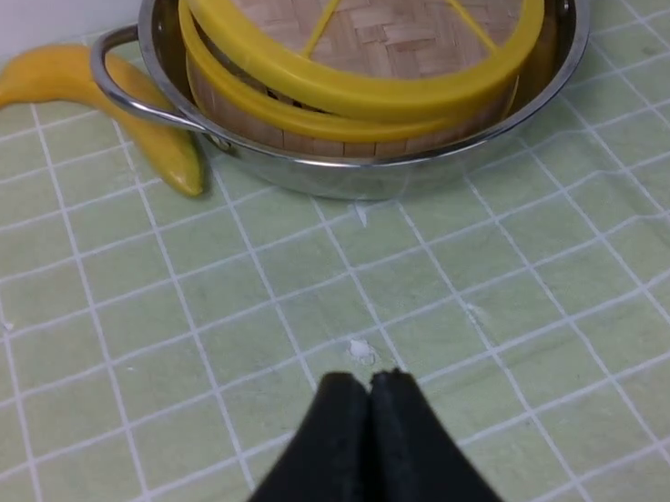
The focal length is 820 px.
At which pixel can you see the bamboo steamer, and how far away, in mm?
[273, 125], 452 mm

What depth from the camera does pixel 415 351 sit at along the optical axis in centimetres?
44.2

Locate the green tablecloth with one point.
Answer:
(627, 303)

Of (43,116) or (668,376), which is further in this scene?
(43,116)

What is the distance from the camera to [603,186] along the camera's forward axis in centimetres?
50.7

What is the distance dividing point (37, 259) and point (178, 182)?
93mm

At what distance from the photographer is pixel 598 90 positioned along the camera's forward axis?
1.836 feet

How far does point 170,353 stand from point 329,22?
0.200m

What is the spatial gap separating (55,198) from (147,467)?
19.4 centimetres

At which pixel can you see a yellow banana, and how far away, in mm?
(64,84), 549 mm

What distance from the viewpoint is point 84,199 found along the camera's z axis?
1.690 ft

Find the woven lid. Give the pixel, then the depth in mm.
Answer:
[391,29], 453 mm

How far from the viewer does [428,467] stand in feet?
0.289

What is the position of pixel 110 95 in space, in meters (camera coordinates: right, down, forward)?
(-0.125, -0.087, 0.458)

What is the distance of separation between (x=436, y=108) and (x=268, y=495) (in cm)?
37.4

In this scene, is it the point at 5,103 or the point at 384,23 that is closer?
the point at 384,23

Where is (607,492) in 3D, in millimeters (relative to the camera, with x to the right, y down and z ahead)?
(130, 115, 393)

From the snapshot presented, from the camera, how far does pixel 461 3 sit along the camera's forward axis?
0.468 metres

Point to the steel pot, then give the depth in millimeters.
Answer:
(564, 46), 485 millimeters

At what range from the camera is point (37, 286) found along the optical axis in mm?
476

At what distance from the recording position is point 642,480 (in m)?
0.396
